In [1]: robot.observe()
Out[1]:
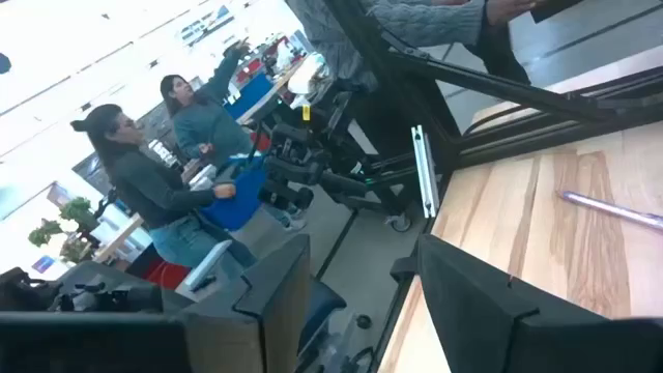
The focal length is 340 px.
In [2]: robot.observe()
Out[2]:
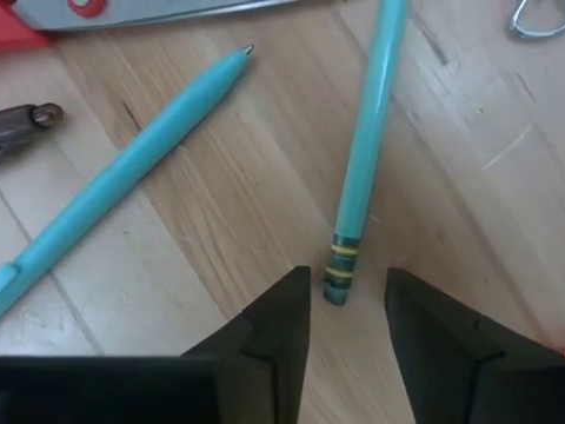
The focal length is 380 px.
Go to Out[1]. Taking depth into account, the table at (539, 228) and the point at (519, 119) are 0.23 m apart.
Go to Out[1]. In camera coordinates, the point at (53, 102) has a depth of 3.15 m.
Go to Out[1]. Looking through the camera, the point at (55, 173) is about 3.15 m away.
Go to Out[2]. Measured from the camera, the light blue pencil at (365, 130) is 0.10 m away.
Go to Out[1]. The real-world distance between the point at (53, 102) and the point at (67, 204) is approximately 1.02 m.
